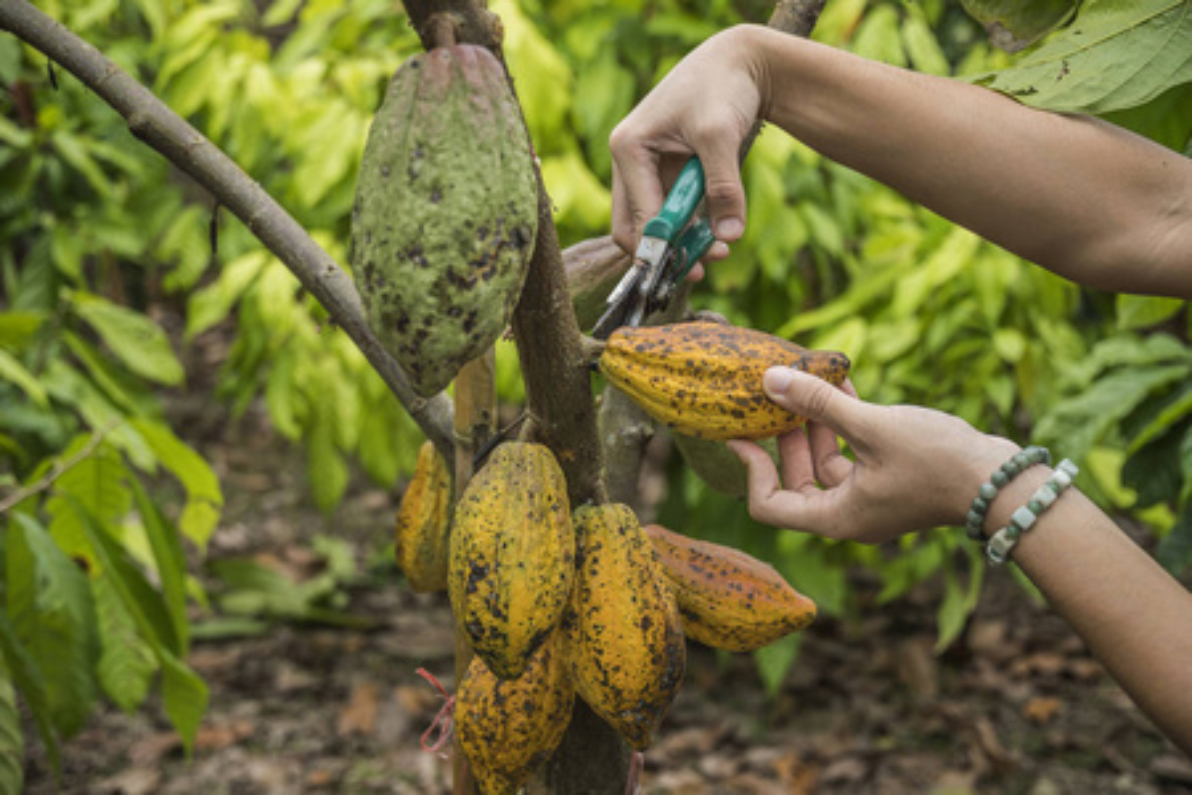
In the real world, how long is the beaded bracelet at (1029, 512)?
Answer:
0.072 m
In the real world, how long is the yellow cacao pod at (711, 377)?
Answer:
0.133 m
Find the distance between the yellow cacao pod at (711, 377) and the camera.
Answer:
0.929 m
